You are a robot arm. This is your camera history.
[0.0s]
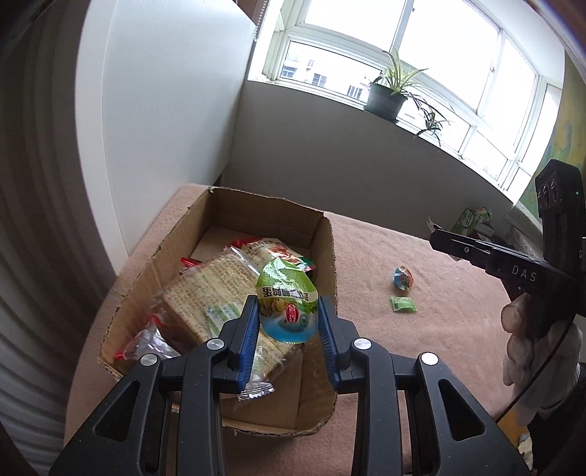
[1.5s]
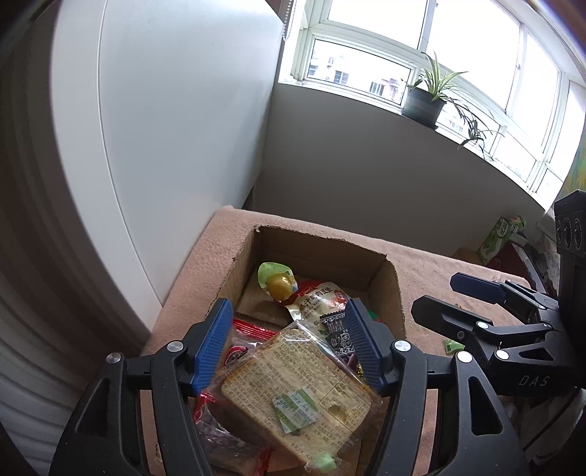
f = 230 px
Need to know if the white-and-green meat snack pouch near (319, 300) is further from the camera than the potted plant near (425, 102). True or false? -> false
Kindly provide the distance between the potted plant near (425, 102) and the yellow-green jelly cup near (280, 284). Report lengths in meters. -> 0.724 m
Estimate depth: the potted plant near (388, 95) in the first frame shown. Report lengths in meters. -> 0.596 m
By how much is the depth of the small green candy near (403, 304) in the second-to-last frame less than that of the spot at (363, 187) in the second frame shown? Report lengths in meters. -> 0.456 m
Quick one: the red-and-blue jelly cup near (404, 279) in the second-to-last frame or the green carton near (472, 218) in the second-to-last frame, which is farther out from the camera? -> the green carton
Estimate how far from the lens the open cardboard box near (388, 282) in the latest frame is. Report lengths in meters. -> 0.232 m
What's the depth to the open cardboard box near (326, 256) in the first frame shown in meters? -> 0.251 m
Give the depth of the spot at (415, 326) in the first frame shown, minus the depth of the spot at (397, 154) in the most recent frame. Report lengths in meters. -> -0.382 m
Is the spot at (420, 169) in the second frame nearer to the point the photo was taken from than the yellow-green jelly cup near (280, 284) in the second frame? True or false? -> false
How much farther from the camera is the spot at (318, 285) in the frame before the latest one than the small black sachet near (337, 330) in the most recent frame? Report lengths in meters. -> 0.040 m
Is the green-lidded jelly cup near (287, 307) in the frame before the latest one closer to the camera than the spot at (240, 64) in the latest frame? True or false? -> true
